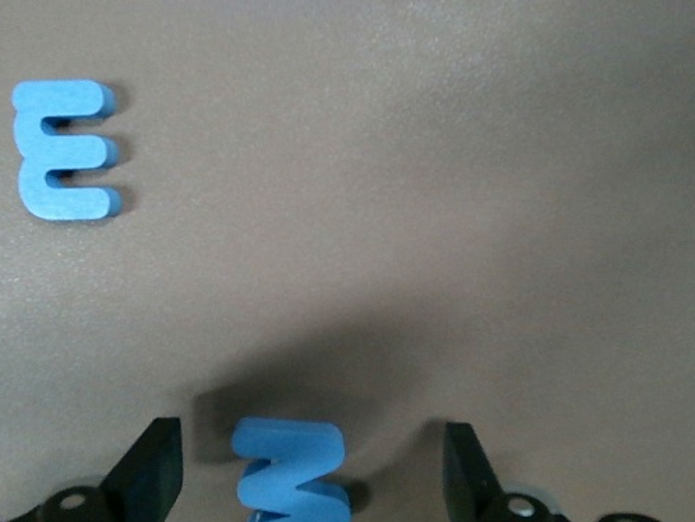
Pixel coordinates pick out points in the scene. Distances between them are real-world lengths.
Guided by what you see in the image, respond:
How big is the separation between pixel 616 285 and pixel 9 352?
0.175m

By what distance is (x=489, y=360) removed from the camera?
6.17 inches

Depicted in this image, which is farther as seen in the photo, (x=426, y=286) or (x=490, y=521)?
(x=426, y=286)

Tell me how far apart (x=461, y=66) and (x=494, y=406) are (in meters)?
0.097

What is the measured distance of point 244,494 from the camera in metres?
0.153

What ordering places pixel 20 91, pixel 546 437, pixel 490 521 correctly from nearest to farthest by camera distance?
1. pixel 490 521
2. pixel 20 91
3. pixel 546 437

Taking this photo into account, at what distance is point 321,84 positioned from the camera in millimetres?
146

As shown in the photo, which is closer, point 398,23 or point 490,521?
point 490,521

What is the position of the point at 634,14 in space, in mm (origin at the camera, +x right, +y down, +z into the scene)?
(78, -67, 145)

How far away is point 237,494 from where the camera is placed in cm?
16.1

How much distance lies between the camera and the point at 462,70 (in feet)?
0.481

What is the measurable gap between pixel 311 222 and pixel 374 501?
85 millimetres

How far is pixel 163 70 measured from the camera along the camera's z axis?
14.5cm

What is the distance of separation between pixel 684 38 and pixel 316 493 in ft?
0.534

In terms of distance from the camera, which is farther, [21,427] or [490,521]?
[21,427]

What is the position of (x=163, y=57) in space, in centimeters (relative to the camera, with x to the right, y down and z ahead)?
(-5.0, -5.5, 14.5)

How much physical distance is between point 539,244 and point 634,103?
0.047 m

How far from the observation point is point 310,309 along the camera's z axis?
0.505 feet

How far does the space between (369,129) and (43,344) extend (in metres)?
0.111

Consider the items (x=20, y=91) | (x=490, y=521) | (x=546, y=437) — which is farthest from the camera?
(x=546, y=437)

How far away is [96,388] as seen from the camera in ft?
0.512

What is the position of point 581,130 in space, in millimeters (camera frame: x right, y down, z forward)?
(65, -36, 149)

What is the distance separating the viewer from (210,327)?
0.154m
